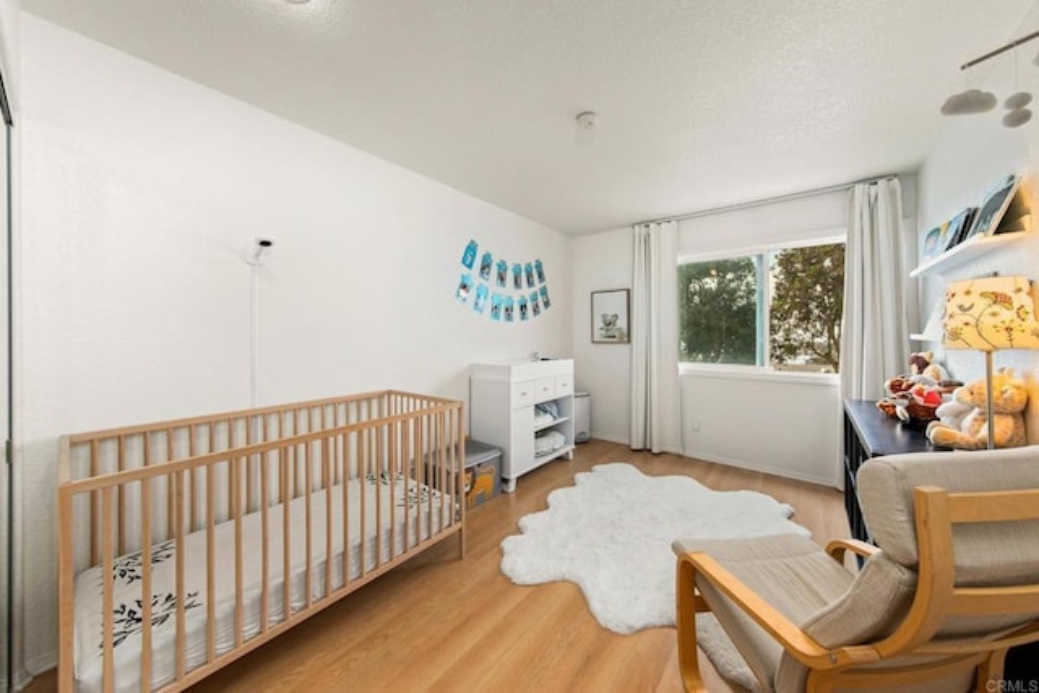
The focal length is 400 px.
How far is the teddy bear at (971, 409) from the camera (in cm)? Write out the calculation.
Endpoints: (926, 430), (1026, 430)
True size ≈ 35.8 cm
Size in the image = 1026 - 926 = 100 px
Distance from the camera = focal length * true size / size in the image = 400 * 35.8 / 100 = 143.2 cm
